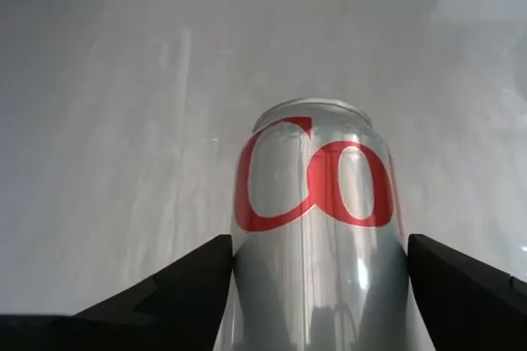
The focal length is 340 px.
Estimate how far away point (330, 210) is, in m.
0.090
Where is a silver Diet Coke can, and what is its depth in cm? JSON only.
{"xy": [315, 316], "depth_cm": 8.2}
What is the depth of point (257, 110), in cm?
20.3
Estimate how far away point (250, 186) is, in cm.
9.9
